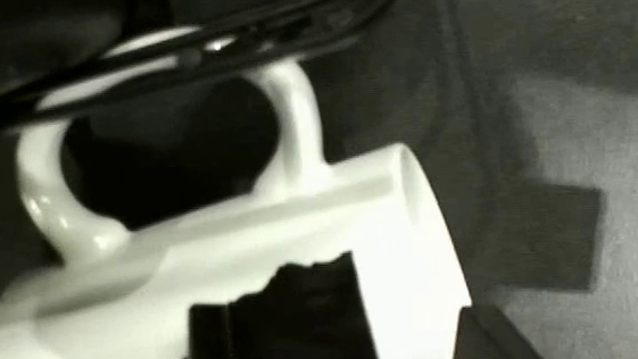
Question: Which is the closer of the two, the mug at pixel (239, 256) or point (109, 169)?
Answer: the mug at pixel (239, 256)

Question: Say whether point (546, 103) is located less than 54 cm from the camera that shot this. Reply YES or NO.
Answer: YES

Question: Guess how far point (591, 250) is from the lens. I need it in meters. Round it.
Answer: about 0.23 m

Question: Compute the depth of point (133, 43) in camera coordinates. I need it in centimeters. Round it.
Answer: about 19 cm

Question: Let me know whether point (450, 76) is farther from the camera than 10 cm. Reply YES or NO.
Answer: YES

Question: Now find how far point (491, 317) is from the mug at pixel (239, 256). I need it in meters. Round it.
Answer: about 0.05 m

